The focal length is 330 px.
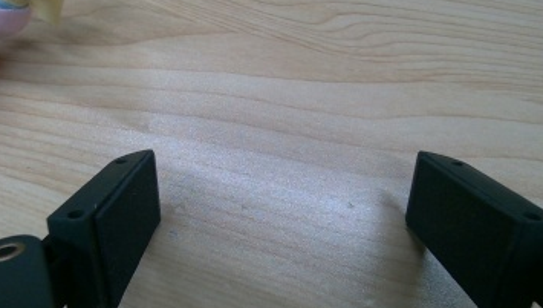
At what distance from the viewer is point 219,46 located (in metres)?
0.135

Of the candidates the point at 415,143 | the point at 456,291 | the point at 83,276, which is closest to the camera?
the point at 83,276

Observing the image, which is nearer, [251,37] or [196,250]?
[196,250]

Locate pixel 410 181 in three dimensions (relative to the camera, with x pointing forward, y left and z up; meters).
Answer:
(0.110, -0.045, -0.009)

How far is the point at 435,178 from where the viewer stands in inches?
3.19

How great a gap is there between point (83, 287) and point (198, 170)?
0.179 feet

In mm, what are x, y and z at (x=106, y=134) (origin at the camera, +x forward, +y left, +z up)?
(114, 58, 7)

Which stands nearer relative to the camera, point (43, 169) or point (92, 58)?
point (43, 169)

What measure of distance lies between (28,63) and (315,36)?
116mm

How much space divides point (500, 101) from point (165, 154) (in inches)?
4.86

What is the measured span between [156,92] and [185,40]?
0.092 feet

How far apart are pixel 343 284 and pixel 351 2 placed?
0.120 metres

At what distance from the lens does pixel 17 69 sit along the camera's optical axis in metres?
0.126

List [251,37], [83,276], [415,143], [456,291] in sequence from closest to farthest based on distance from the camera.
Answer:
[83,276]
[456,291]
[415,143]
[251,37]

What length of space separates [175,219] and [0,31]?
0.304 ft

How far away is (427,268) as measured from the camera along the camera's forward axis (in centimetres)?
9.7

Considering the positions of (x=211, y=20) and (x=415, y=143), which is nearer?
(x=415, y=143)

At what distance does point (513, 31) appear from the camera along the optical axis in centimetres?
14.5

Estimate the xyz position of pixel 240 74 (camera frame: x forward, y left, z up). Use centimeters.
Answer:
(12.9, 1.2, 3.1)

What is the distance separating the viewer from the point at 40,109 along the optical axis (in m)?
0.118

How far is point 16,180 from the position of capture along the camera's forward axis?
10.5cm

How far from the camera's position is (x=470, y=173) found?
0.253 feet

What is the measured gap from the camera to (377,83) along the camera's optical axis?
0.129 metres
